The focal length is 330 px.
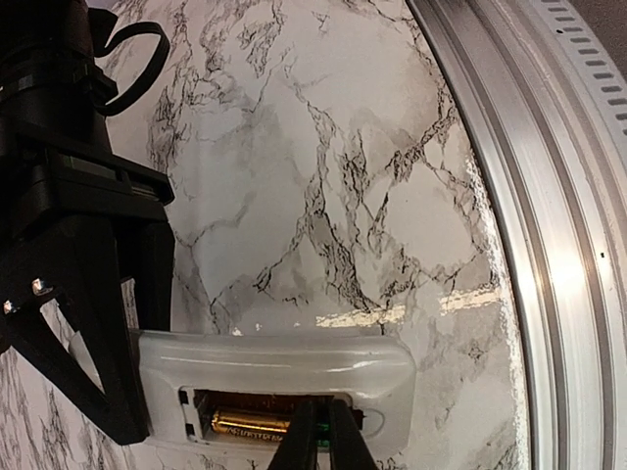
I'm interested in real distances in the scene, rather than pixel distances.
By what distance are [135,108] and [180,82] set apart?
2.17 inches

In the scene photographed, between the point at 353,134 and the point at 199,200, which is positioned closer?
the point at 353,134

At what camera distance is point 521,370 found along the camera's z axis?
5.16 inches

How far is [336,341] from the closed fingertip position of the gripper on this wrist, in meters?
0.02

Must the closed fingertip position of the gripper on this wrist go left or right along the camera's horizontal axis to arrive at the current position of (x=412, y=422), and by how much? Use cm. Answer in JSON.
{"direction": "right", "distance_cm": 4.5}

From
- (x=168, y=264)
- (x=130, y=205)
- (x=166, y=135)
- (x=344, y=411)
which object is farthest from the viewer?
(x=166, y=135)

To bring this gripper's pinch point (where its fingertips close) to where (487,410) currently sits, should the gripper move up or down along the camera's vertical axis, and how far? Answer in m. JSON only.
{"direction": "down", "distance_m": 0.029}

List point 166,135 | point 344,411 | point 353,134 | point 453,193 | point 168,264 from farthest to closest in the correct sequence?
point 166,135, point 353,134, point 453,193, point 168,264, point 344,411

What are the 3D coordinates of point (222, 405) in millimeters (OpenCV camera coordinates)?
(-33, 56, 101)

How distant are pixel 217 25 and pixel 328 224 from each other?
22.7 cm

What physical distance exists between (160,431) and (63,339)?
0.22 m

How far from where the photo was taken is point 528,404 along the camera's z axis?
126mm

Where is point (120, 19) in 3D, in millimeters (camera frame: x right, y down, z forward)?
(-283, -316, 337)

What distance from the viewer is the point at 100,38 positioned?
125 millimetres

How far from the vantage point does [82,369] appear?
93 millimetres

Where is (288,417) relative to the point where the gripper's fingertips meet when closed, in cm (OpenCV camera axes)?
(-1.1, 0.4, 0.4)

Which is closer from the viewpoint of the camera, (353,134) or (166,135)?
(353,134)

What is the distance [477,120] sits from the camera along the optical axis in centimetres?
16.3

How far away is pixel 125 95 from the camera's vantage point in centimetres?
10.7

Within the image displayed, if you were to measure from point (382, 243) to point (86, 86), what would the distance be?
0.15 m

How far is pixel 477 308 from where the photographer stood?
145 mm

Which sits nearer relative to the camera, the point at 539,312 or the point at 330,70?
the point at 539,312

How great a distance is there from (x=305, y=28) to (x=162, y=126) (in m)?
0.14

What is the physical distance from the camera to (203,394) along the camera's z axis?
3.88 inches

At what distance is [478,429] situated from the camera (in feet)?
0.43

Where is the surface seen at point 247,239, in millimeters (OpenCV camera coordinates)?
(-42, -1, 190)

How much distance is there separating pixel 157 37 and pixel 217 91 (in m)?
0.15
